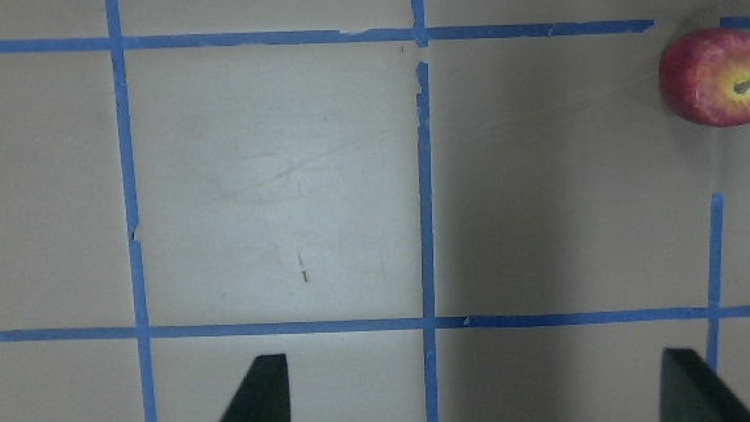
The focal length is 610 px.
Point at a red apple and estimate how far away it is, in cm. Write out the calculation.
Location: (719, 74)
Edge pixels: (721, 29), (721, 126)
Apparent span = 126 - 29 = 97 px
Actual span ≈ 6.9 cm
Depth = focal length * actual span / apparent span = 610 * 6.9 / 97 = 43.4 cm
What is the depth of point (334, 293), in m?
0.508
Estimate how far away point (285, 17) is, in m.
0.478
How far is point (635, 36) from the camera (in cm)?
48.3
